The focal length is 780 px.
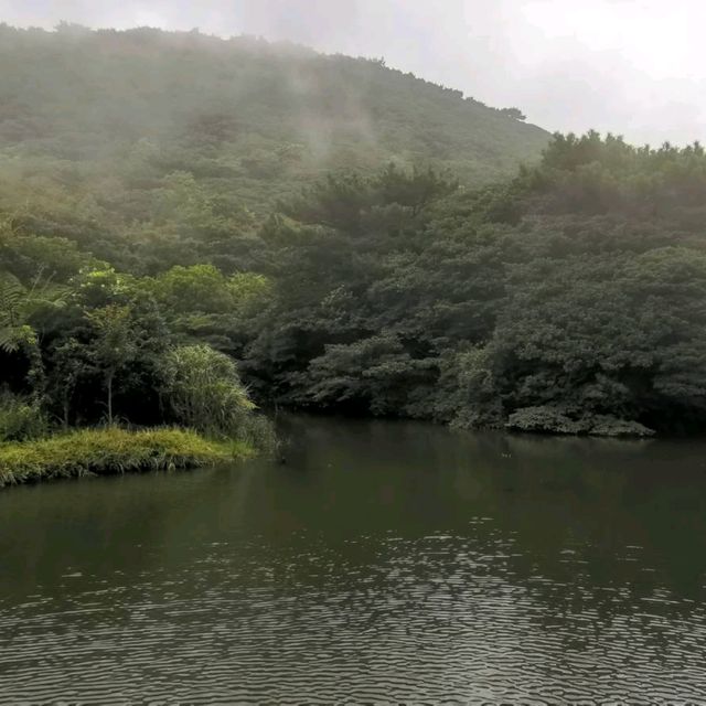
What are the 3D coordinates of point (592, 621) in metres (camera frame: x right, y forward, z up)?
(2.51, 8.15, -2.81)

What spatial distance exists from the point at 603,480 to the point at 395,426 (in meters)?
11.6

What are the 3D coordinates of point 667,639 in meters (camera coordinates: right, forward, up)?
(3.10, 7.66, -2.82)

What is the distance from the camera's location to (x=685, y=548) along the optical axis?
10.9 meters

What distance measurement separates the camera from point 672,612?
8.39 metres

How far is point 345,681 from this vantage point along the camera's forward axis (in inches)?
261

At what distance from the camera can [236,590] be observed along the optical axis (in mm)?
9086

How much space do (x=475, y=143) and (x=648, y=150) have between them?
4169cm

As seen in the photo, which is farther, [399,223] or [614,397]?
[399,223]

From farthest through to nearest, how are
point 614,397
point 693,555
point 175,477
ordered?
point 614,397 > point 175,477 > point 693,555

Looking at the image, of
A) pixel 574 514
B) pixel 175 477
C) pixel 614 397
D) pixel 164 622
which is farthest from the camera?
pixel 614 397

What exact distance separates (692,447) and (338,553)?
14820 millimetres

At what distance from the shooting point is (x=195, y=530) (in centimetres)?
1184

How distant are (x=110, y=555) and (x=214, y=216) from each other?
4085 cm

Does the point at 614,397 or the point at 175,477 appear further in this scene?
the point at 614,397

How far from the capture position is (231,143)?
69.2 m

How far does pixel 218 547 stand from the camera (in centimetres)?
1087

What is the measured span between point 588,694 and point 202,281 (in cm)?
3196

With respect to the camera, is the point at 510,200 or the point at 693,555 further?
the point at 510,200

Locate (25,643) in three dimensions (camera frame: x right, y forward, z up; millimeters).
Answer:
(-3143, 7484, -2793)

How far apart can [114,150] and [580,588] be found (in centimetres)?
6204

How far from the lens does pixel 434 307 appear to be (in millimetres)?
29219

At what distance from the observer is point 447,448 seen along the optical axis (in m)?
21.5
